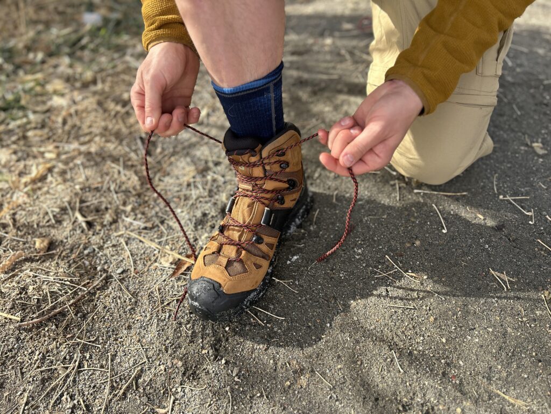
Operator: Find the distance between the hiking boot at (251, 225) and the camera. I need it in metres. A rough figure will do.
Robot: Roughly 0.92 m.
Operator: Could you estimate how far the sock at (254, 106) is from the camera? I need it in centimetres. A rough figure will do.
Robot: Roughly 85 cm.
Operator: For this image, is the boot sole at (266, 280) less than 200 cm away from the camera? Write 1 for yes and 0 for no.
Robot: 1
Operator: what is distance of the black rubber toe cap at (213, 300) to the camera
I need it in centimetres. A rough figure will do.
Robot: Roughly 86 cm.
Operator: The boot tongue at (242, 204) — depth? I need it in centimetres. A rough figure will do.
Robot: Roughly 93 cm.
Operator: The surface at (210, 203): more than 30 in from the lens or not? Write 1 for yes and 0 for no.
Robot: 1
